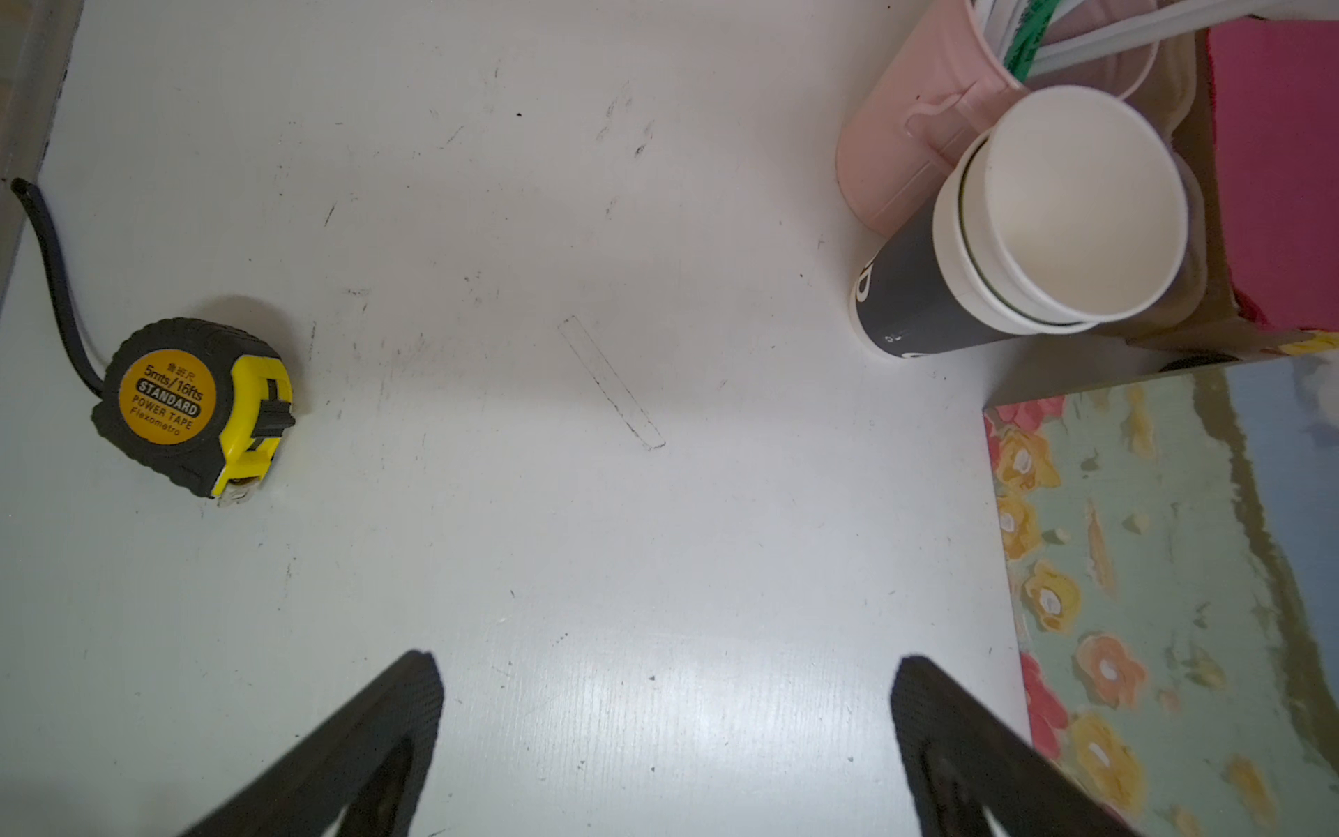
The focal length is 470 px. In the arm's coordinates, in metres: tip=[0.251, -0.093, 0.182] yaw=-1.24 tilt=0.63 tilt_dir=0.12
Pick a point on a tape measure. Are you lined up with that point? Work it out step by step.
Tape measure: pixel (192, 411)
Going straight down, the gripper lands at: (616, 563)
Gap right in the image: about -0.198 m
Gap up in the image: about 0.073 m
Image right, in the arm's axes = (cos(yaw), sin(yaw)) = (cos(-1.24), sin(-1.24)) = (0.325, -0.946)
Image up, in the arm's axes = (-sin(yaw), cos(yaw)) = (0.946, 0.325)
Move = gap right * image right + gap up * image up = -0.198 * (0.325, -0.946) + 0.073 * (0.946, 0.325) = (0.005, 0.211) m
New position = tip + move = (0.251, -0.093) + (0.005, 0.211) = (0.256, 0.118) m
Distance to move = sqrt(0.005^2 + 0.211^2) = 0.211 m
Lined up (within 0.02 m)? 0.211 >= 0.02, so no
